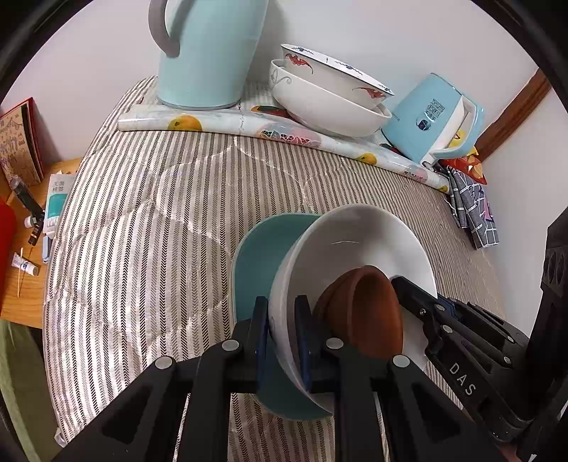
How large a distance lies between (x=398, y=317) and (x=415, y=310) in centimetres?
1.3

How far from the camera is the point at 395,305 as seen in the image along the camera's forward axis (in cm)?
12.9

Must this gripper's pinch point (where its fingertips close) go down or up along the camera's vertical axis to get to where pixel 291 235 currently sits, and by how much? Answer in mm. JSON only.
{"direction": "up", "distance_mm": 43}

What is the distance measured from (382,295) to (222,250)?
0.123 meters

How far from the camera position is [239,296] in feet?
0.380

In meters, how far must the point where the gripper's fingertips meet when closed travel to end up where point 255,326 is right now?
0.044

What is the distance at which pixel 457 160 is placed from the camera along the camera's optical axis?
40.0 centimetres

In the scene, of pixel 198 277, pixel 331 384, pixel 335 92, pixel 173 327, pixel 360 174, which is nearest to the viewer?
pixel 331 384

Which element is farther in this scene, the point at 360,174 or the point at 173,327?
the point at 360,174

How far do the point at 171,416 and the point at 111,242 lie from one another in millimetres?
148

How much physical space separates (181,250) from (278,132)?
0.170 m

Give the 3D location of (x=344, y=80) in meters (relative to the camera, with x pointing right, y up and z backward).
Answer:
(0.074, 0.191, -0.188)

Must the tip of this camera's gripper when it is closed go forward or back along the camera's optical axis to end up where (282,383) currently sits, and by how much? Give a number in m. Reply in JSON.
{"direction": "back", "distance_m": 0.026}

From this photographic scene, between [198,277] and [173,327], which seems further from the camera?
[198,277]

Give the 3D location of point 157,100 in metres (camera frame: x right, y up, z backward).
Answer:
(-0.167, 0.200, -0.212)

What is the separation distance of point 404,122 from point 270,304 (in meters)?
0.432

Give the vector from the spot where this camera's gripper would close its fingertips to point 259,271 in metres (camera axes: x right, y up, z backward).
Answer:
(-0.012, 0.020, 0.003)

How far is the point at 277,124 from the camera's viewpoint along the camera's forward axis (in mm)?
227

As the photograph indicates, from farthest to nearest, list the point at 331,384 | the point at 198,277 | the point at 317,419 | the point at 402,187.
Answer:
the point at 402,187, the point at 198,277, the point at 317,419, the point at 331,384

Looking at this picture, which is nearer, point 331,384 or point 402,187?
point 331,384

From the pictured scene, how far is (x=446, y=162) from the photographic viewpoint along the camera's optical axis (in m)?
0.415

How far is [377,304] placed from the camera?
5.05 inches

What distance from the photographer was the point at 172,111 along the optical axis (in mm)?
188

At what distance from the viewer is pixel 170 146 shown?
19.3 centimetres

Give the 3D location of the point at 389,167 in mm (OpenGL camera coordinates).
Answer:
(174, 127, -301)

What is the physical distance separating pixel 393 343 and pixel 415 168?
0.327m

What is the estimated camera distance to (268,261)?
133mm
